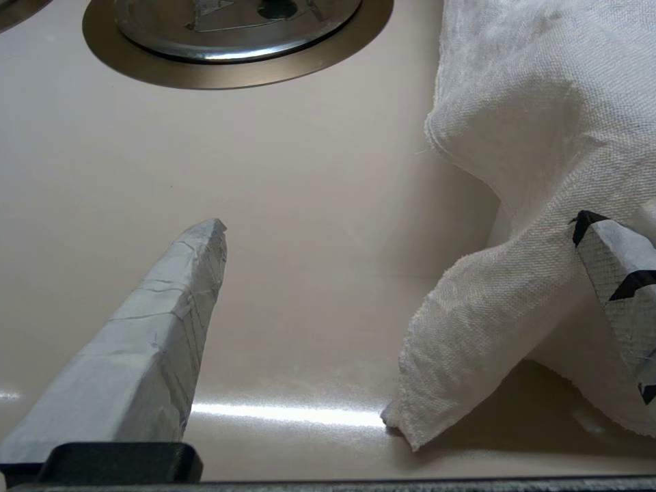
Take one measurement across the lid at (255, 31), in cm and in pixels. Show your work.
Real size ~ 17.8 cm
Edges: (121, 31), (333, 31)
Size in pixels = 333 - 121 = 212 px
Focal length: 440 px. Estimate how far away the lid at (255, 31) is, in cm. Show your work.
Depth = focal length * real size / size in pixels = 440 * 17.8 / 212 = 36.9 cm
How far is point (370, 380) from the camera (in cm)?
20.6
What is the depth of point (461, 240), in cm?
25.1
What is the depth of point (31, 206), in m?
0.265
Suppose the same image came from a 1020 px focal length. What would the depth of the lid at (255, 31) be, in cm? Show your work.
Depth = focal length * real size / size in pixels = 1020 * 17.8 / 212 = 85.6 cm
